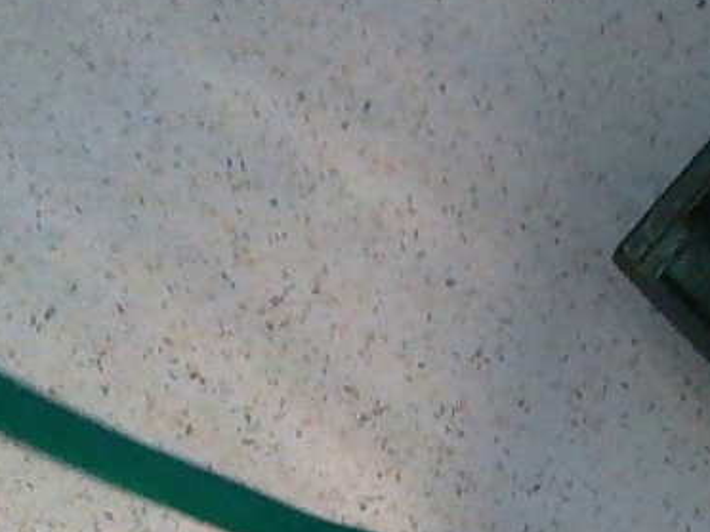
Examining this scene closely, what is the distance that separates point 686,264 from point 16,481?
0.235 metres

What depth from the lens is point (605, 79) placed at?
0.283 metres

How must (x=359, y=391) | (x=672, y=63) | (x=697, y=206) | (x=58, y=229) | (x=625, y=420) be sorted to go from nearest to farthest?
(x=697, y=206)
(x=625, y=420)
(x=359, y=391)
(x=672, y=63)
(x=58, y=229)

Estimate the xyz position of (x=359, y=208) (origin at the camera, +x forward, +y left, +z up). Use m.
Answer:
(0.283, -0.003, 0.021)

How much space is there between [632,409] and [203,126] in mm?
195

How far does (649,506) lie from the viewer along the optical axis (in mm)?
226

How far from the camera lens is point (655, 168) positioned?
0.875 ft

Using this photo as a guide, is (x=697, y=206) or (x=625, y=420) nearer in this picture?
(x=697, y=206)

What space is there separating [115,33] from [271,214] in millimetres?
110

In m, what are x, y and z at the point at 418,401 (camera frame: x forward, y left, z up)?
(0.253, -0.022, -0.046)

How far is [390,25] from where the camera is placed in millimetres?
309

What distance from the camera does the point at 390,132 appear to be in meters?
0.292

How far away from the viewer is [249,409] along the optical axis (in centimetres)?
26.3

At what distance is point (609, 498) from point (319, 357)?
0.360 ft

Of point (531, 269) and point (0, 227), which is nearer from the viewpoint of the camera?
point (531, 269)

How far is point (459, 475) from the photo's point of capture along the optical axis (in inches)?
9.51

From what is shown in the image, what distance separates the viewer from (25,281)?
297 millimetres

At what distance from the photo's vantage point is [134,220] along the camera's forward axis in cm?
29.8

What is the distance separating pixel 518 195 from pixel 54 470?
0.626ft

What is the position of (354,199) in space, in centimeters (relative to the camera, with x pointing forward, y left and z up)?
(28.4, 0.0, 2.4)

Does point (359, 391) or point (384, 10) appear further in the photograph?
point (384, 10)

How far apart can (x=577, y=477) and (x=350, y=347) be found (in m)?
0.090

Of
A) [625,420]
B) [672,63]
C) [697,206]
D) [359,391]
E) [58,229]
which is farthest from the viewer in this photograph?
[58,229]
